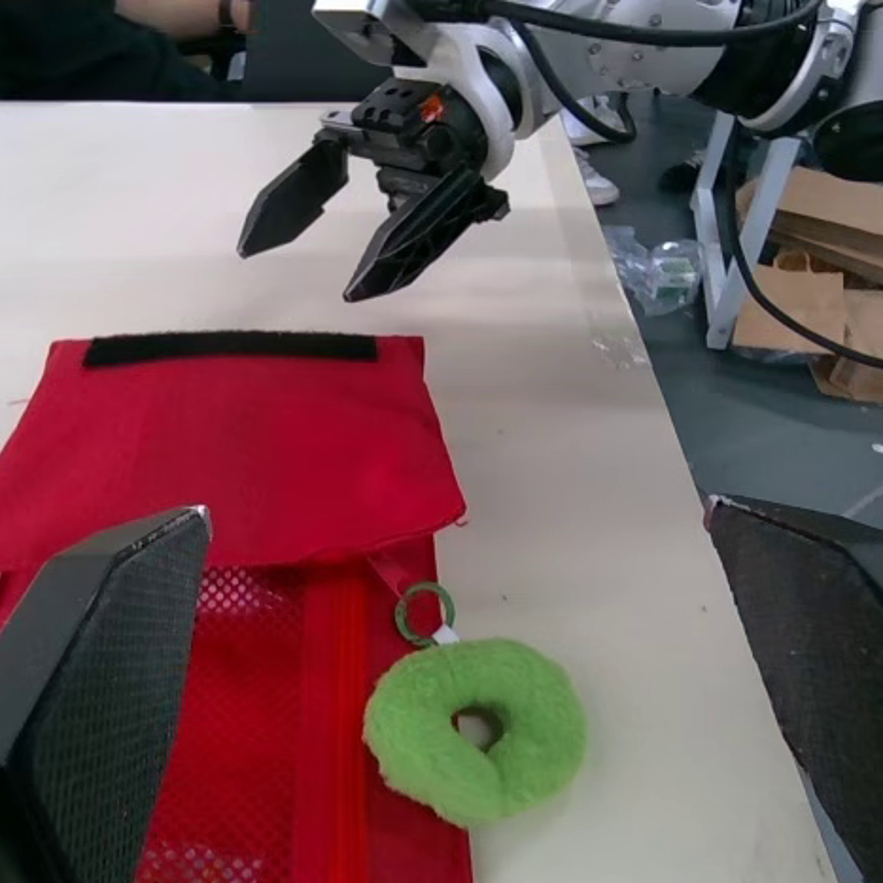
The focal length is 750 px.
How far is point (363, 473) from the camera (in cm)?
29.2
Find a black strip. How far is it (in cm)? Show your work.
Location: (127, 348)
Opposite edges: (87, 351), (374, 343)
Span in the image = sqrt((374 - 87)^2 + (351 - 343)^2) = 287 px
Actual span ≈ 13.1 cm
Distance = focal length * actual span / span in the image = 750 * 13.1 / 287 = 34.2 cm
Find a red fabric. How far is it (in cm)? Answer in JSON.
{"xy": [316, 458], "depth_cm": 29.5}
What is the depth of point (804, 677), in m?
0.08
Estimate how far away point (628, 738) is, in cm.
25.3
